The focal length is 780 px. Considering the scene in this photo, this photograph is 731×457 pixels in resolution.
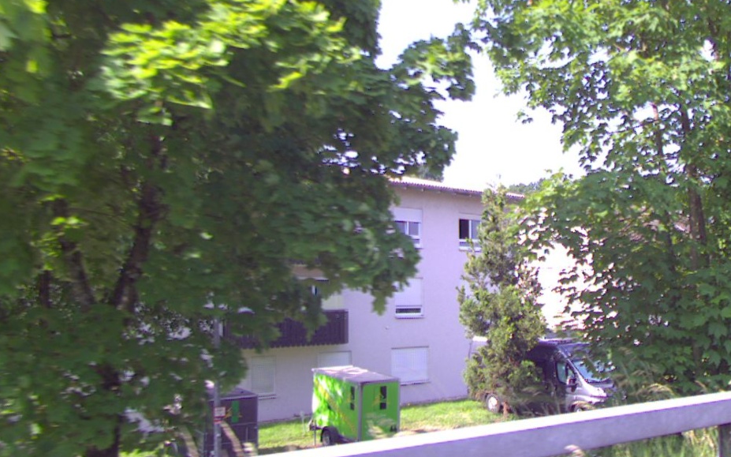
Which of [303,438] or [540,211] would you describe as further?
[303,438]

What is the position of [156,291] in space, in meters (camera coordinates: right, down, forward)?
(-1.32, 0.40, 5.14)

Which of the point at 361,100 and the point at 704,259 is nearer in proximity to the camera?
the point at 361,100

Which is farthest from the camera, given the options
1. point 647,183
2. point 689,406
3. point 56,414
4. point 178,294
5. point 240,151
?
point 689,406

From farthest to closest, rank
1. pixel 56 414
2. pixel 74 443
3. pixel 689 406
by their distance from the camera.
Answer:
1. pixel 74 443
2. pixel 689 406
3. pixel 56 414

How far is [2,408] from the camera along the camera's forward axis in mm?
4493

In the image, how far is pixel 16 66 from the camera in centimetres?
370

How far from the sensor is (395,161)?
21.1ft

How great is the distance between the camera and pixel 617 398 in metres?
6.85

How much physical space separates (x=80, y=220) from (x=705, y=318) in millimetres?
5633

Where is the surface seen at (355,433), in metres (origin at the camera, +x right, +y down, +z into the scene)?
(-0.26, 5.17, 20.33)

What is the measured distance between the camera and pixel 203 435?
18.4m

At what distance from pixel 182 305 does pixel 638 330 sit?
490 centimetres

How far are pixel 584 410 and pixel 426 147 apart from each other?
3401 millimetres

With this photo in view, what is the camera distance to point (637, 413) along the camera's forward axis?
8.13 metres

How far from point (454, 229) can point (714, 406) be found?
24.2 meters

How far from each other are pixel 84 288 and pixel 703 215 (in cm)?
620

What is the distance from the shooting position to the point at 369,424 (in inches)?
796

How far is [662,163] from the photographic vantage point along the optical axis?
29.4ft

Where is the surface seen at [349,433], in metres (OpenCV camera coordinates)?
(-0.40, 5.23, 20.56)

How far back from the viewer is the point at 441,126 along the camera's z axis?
249 inches

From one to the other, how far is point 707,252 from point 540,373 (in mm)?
15893

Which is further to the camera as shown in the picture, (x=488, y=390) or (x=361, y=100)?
(x=488, y=390)
